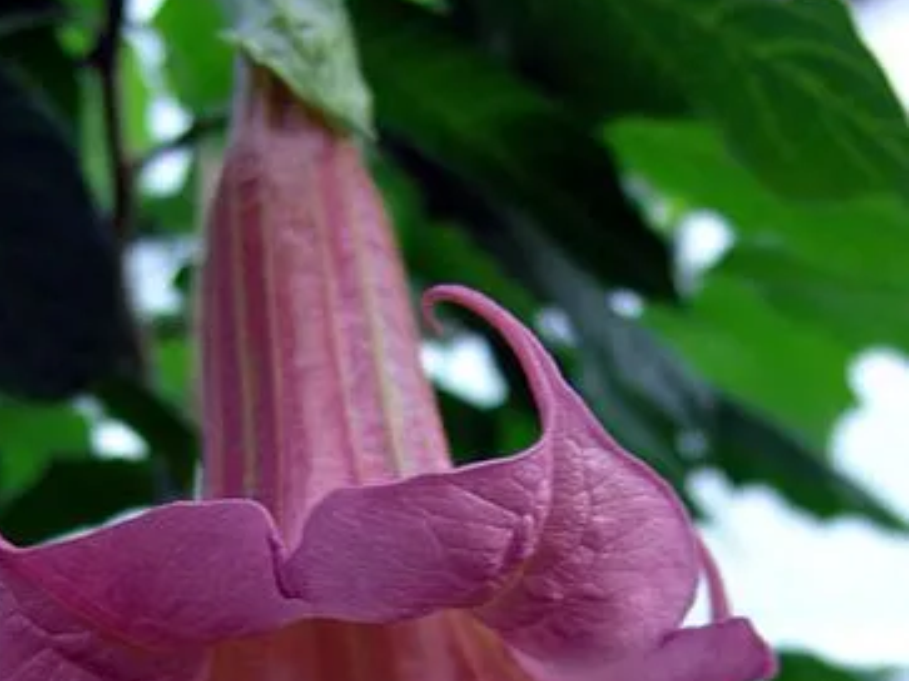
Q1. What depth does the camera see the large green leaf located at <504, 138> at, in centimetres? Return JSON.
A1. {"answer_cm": 58.6}

